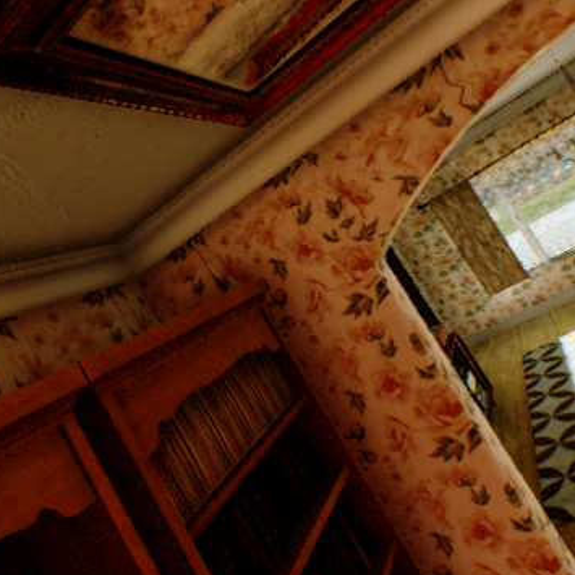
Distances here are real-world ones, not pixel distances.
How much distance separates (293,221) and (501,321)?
24.6 feet

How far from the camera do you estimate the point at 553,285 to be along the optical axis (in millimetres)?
8869

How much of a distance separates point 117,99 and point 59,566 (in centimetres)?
140

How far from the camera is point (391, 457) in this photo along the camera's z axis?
2.81 meters

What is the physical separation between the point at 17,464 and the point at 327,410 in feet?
5.61

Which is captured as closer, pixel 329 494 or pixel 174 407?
pixel 174 407

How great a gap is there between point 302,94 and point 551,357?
19.2ft

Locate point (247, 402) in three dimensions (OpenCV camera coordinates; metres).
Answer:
(-0.19, 0.51, 2.35)

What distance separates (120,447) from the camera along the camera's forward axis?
5.20 ft

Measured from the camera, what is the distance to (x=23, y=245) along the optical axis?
224 cm

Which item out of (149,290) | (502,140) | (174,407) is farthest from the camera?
(502,140)

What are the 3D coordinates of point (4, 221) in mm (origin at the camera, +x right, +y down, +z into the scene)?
(-1100, -259, 1892)

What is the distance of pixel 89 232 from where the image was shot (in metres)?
2.60

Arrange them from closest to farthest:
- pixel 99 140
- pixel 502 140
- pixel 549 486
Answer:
1. pixel 99 140
2. pixel 549 486
3. pixel 502 140

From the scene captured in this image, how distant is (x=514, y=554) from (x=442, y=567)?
360 mm

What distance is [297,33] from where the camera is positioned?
1.82 meters

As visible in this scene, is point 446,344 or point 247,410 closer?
point 247,410

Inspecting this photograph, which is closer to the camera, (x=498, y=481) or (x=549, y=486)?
(x=498, y=481)

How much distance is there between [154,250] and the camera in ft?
9.90

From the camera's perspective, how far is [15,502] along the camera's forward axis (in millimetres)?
1241

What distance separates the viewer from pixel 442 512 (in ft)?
9.10

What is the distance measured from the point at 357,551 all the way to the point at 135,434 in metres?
1.45

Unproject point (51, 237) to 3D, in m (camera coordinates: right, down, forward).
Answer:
(-1.12, -0.24, 2.34)
